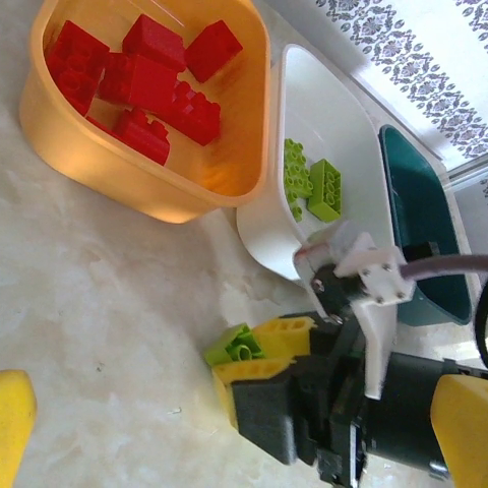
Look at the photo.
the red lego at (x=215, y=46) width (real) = 0.03m
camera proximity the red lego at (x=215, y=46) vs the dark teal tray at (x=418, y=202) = the red lego
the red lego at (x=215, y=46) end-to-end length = 0.05m
